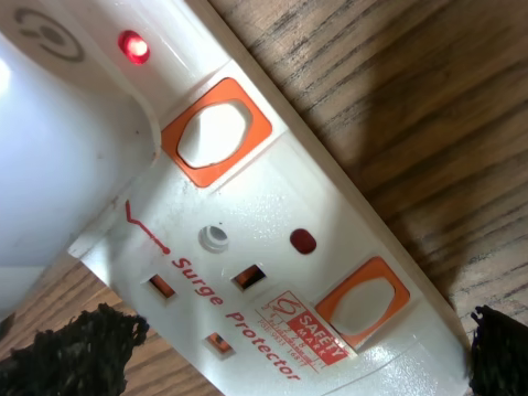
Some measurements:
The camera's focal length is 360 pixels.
- does the gripper's pointing line pass within 2in of the red light @ (132, 43)
Write 1 for yes and 0 for no.
- 0
